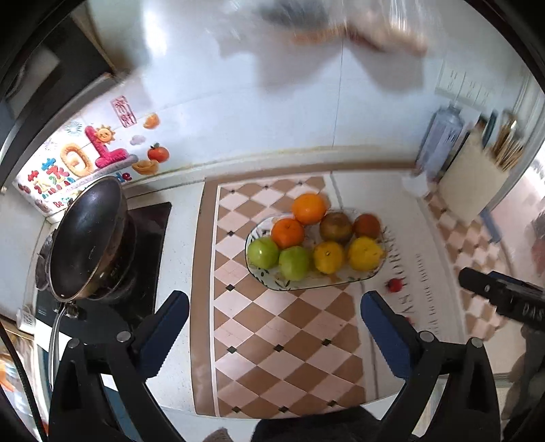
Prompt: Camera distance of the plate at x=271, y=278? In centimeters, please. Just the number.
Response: 37.4

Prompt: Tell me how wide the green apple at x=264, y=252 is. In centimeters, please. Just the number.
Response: 5.5

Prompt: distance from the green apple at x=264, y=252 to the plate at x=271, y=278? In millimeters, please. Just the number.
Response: 57

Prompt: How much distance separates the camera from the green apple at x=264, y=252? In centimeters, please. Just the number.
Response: 35.1

